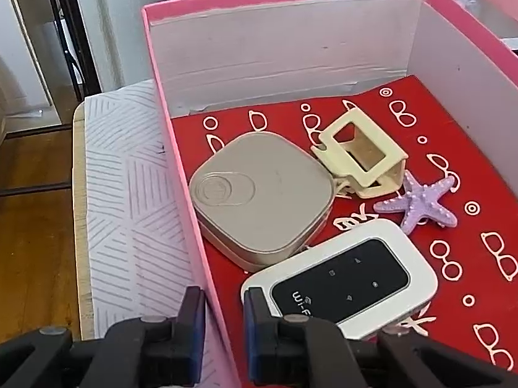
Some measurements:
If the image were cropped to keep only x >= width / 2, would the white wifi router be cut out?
No
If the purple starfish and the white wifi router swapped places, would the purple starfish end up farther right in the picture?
No
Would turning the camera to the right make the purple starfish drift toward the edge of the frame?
No
